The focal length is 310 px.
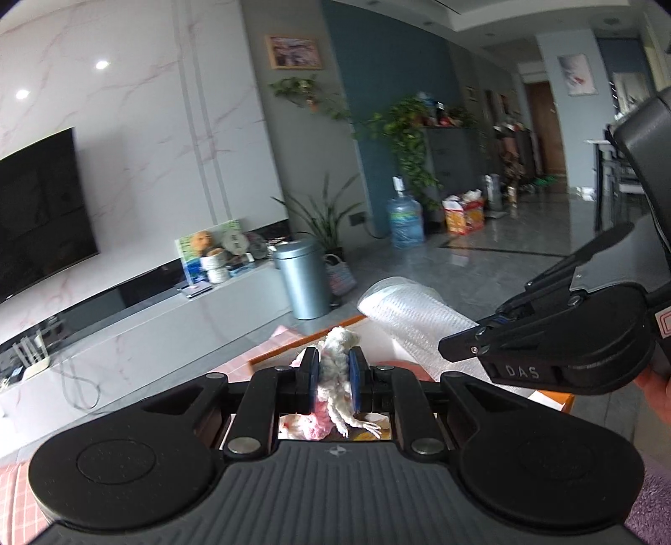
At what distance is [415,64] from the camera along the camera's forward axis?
2.708 m

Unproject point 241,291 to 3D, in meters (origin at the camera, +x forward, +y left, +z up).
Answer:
(1.609, 0.505, -0.060)

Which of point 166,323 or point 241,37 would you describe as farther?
point 241,37

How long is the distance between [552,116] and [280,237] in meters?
6.246

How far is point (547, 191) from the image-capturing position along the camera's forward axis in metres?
3.717

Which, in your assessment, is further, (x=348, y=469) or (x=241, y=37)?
(x=241, y=37)

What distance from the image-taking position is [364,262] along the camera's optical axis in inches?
91.68

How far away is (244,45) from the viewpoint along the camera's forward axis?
1610mm

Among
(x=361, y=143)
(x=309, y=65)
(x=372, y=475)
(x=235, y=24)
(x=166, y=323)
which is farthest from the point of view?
(x=361, y=143)

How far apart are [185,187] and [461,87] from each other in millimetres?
3678

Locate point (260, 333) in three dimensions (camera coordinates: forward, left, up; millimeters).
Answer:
(1646, 413, -285)

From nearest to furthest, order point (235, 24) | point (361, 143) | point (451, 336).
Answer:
point (451, 336), point (235, 24), point (361, 143)

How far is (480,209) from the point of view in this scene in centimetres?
258.6

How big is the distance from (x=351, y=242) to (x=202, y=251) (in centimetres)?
118.3

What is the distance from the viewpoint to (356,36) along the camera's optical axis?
2.180 meters

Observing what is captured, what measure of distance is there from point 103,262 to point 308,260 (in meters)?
1.121

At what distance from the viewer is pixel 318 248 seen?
1628mm

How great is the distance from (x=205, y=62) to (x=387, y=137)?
160.0 centimetres

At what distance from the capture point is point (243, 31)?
62.16 inches

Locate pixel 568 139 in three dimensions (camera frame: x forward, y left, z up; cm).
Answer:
(309.7, -318.2, 193.0)

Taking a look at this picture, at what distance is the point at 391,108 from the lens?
7.957ft

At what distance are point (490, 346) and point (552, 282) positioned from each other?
64 mm

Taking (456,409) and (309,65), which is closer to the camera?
(456,409)
